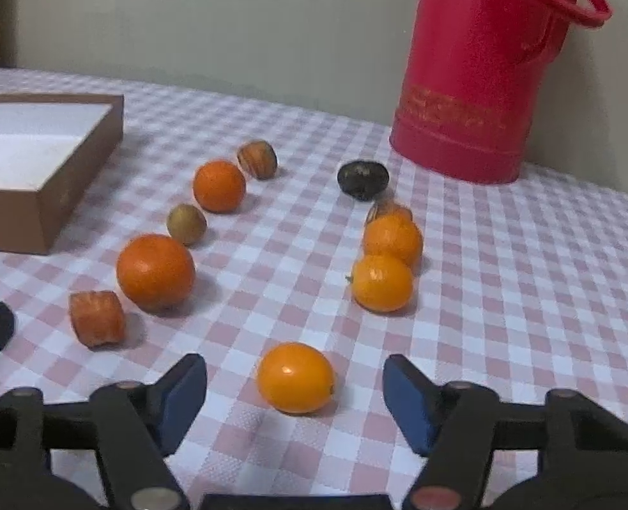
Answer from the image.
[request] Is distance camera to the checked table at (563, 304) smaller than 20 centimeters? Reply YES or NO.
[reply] NO.
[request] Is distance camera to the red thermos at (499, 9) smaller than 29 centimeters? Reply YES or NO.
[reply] NO.
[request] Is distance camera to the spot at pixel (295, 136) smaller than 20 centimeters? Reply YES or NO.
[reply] NO.
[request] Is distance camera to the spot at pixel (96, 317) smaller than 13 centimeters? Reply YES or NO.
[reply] NO.
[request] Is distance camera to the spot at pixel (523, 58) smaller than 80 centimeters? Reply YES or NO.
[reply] YES.
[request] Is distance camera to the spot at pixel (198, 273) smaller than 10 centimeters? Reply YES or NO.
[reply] NO.
